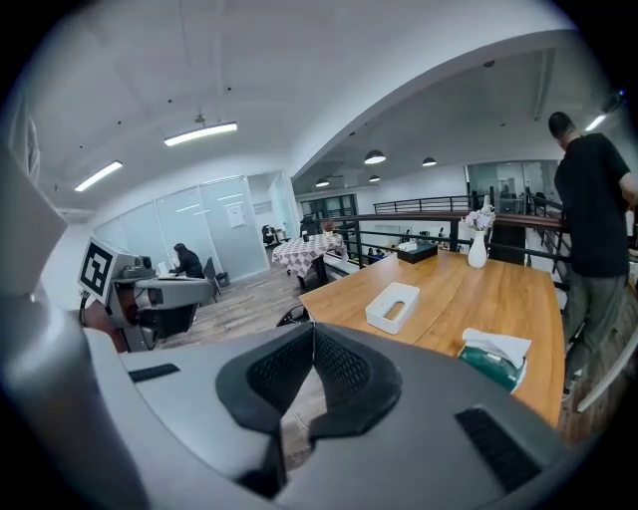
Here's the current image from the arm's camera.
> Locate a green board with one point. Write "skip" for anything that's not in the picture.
skip
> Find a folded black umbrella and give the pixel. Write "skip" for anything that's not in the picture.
skip
